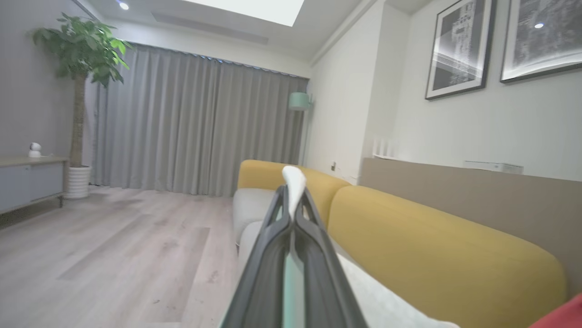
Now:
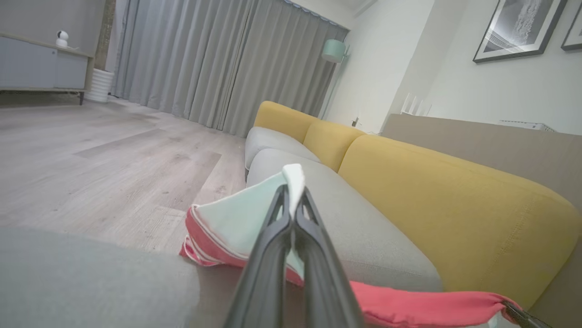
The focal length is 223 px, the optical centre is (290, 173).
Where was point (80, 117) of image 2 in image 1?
[61, 224]
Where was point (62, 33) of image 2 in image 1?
[34, 144]
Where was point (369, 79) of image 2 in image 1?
[337, 124]
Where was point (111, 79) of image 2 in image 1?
[89, 173]
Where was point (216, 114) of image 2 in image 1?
[199, 180]
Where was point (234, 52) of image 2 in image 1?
[206, 120]
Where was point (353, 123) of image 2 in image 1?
[332, 167]
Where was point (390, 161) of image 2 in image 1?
[373, 221]
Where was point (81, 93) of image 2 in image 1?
[60, 196]
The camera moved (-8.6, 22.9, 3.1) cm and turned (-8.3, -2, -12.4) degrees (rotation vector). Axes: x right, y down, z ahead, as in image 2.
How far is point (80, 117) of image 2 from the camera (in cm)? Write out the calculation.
In image 1: (61, 224)
Lens distortion: too large to triangulate
Estimated depth: about 180.0 cm
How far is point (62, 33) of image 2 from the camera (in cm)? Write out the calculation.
In image 1: (34, 144)
Lens distortion: too large to triangulate
Estimated depth: about 180.0 cm
